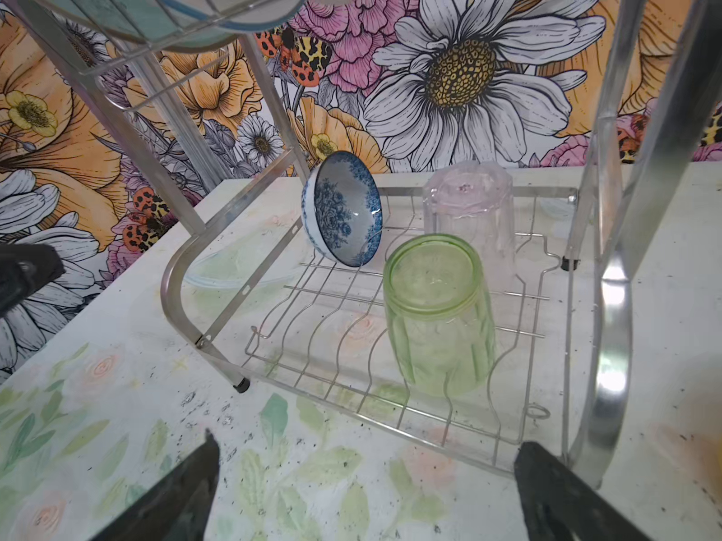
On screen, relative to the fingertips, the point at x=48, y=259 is higher.
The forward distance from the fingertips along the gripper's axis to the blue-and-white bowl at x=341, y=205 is 324 mm.
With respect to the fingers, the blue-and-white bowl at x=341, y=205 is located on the left.
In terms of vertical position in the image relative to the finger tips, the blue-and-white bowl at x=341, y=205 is further up.
